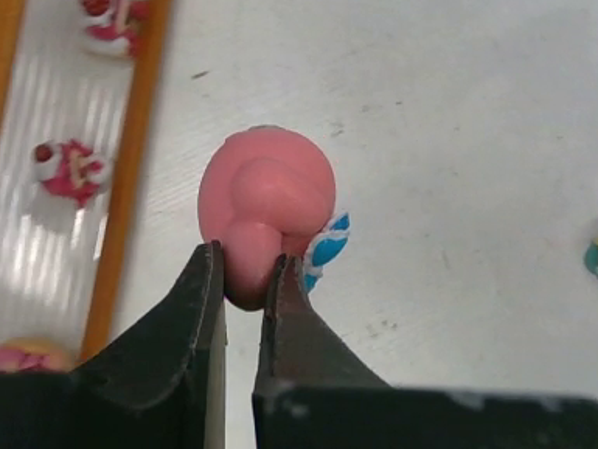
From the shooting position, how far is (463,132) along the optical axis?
461 millimetres

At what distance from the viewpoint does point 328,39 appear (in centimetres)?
45.8

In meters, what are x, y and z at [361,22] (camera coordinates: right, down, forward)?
(0.047, -0.153, 0.459)

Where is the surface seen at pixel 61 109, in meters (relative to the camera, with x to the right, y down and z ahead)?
(-0.178, -0.086, 0.446)

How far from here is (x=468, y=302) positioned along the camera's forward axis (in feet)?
1.513

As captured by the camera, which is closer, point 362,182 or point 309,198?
point 309,198

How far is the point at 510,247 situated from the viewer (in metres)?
0.462

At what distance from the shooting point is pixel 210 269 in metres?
0.125

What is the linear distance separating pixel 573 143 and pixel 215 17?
0.287 meters

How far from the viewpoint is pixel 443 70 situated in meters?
0.461

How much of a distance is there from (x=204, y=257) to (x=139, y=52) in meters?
0.341

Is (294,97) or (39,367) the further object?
(294,97)

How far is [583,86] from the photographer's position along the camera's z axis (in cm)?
46.3

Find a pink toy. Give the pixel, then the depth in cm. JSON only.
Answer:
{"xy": [269, 190], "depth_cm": 14.0}

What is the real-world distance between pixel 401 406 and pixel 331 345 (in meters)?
0.057

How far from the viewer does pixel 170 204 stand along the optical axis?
45.5cm

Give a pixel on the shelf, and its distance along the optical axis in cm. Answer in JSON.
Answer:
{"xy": [145, 112], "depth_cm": 43.5}

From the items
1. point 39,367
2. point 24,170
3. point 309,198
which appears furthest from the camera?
point 24,170

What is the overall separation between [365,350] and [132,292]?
17.9cm
